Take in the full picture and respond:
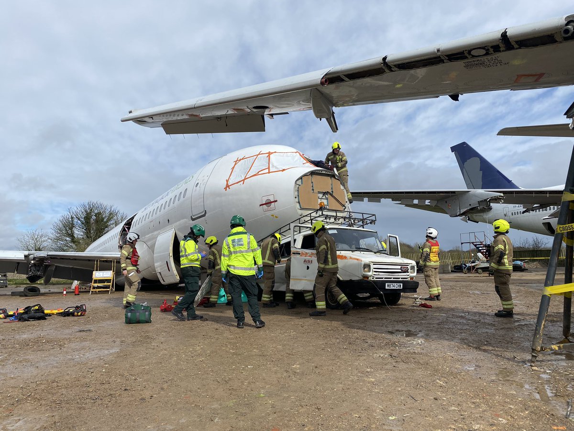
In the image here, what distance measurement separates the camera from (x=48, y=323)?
722 centimetres

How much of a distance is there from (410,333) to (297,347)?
1.86 meters

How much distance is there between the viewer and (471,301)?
9.00 metres

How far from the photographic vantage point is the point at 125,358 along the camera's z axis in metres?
4.40

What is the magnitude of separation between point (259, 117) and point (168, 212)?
6991 mm

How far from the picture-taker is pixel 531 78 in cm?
421

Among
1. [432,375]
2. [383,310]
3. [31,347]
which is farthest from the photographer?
[383,310]

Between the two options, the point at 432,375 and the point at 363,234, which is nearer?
the point at 432,375

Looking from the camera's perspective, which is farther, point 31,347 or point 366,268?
point 366,268

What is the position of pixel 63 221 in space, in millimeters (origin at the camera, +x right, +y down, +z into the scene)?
(-22106, 640, 36031)

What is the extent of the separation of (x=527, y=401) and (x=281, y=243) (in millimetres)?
6555

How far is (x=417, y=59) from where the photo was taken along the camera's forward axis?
390 cm

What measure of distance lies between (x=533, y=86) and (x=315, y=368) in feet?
13.7

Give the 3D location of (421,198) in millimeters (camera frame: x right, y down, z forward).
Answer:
(8318, -1079, 22469)

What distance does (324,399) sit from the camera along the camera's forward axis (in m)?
3.00

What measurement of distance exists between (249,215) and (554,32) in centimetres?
681

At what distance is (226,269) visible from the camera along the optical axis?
6.39 meters

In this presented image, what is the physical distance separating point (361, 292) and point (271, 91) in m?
4.63

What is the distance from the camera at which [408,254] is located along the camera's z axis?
3406cm

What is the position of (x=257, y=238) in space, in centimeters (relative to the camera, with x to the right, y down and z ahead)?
(-77, 59, 941)

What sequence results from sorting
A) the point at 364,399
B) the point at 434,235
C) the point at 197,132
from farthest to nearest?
the point at 434,235
the point at 197,132
the point at 364,399

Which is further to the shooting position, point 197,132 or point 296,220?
point 296,220

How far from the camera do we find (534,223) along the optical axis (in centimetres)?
2347
